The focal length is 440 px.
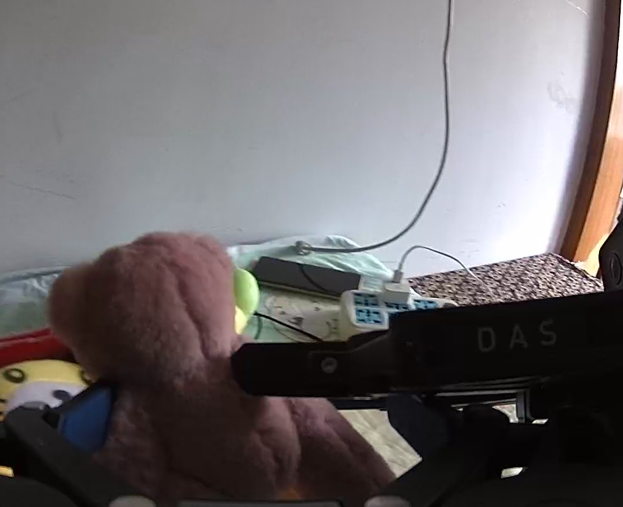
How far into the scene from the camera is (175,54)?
56.5cm

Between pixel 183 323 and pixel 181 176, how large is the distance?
1.862 ft

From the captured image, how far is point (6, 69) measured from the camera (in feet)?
1.471

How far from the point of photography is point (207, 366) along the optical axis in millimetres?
123

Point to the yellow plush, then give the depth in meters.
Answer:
(16,383), 0.218 meters

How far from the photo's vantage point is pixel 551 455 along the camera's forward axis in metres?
0.075

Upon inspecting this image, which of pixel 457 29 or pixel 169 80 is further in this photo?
pixel 457 29

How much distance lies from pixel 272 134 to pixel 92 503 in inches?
26.81

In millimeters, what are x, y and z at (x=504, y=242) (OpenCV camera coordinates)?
(538, -35, 1131)

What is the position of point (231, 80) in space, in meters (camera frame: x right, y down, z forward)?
(-0.117, -0.267, 0.624)

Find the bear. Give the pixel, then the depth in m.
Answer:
(179, 354), 0.119 m

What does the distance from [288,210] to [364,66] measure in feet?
0.963

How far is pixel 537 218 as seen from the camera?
1.176 m

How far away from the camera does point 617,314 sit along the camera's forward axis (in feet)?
0.292

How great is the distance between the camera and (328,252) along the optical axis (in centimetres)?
74.0

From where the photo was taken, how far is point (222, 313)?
5.28 inches

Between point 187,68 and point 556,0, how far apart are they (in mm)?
981

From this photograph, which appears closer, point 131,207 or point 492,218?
point 131,207

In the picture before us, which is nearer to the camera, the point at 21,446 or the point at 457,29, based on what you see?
the point at 21,446
